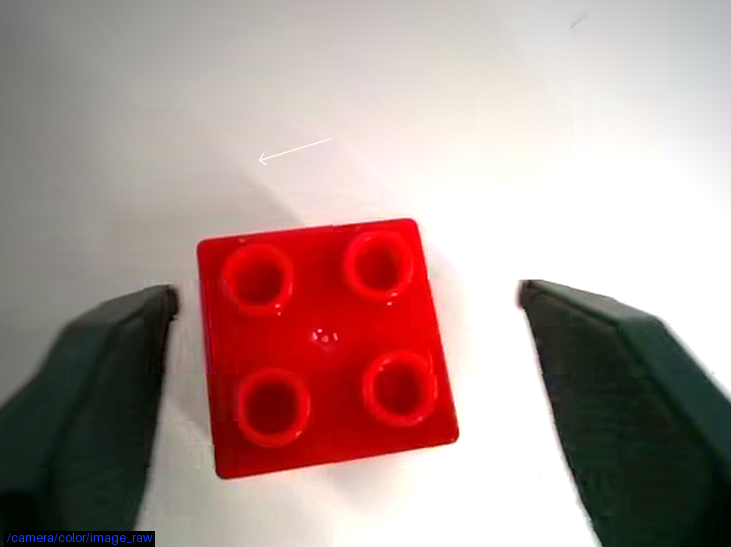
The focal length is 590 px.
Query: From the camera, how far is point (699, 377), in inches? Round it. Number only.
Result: 3
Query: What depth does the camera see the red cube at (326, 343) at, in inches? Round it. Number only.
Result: 3
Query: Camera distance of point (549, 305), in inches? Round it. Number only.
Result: 4
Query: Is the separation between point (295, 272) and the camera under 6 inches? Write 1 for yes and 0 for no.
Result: 1
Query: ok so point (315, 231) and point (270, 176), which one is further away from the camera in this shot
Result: point (270, 176)
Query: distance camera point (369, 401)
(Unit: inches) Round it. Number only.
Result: 3
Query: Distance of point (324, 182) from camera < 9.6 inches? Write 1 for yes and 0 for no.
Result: 1
